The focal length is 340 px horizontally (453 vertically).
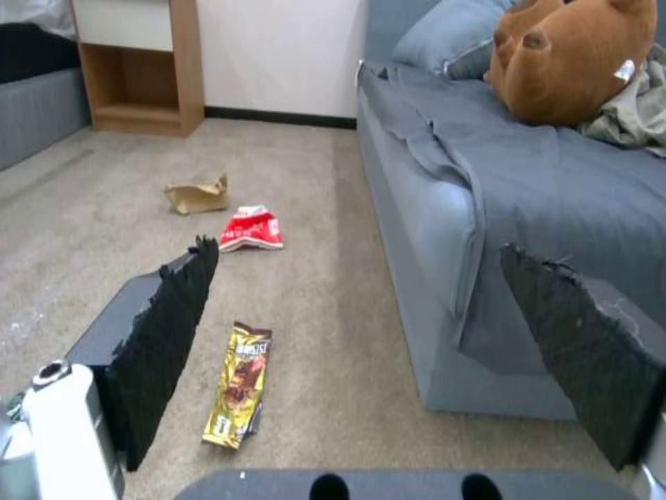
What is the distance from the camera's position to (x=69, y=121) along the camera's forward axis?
55.02 inches

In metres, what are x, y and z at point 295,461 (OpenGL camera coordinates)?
(-0.056, -0.226, -0.483)

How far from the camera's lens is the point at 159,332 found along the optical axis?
7.6 centimetres

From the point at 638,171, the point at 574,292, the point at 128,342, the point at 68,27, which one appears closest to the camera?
the point at 128,342

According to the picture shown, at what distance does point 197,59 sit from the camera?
1636 mm

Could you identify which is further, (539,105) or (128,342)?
(539,105)

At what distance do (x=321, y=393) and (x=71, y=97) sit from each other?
1.523 metres

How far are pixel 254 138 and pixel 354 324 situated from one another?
3.625 ft

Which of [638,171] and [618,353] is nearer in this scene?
[618,353]

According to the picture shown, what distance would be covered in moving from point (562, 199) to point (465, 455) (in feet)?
1.018

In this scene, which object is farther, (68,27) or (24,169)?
(68,27)

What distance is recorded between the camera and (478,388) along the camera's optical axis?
1.708ft

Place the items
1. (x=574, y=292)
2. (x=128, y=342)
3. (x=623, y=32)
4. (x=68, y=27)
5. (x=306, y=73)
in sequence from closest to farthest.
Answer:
1. (x=128, y=342)
2. (x=574, y=292)
3. (x=623, y=32)
4. (x=68, y=27)
5. (x=306, y=73)

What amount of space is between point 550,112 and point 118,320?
31.66 inches

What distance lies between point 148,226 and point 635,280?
1.015 metres

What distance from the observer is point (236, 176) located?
123.8 cm

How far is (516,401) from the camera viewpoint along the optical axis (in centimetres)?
53.2

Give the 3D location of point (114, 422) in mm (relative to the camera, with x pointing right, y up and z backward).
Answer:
(-43, -25, -65)

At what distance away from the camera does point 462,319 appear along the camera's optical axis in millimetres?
416

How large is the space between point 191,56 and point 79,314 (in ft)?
3.954

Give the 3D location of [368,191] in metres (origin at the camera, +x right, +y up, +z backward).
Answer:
(0.122, 0.163, -1.219)

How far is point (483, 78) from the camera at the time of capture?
1.076 metres

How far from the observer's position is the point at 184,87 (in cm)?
151.3
